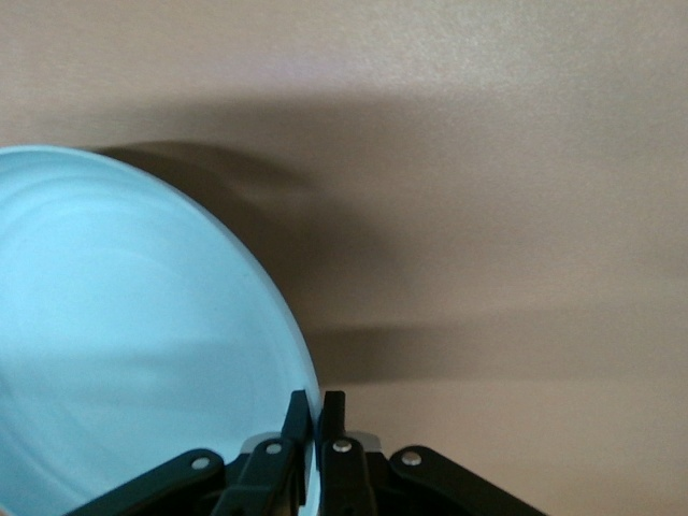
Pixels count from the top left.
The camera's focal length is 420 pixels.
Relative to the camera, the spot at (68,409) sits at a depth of 19.0 cm.
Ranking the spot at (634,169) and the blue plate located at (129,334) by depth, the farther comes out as the blue plate located at (129,334).
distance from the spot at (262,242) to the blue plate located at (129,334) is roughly 7.3 cm
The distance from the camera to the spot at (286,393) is 17.3 cm.
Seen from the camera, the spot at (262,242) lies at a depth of 17.1 cm.
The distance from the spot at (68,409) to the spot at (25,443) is 2.3 cm.
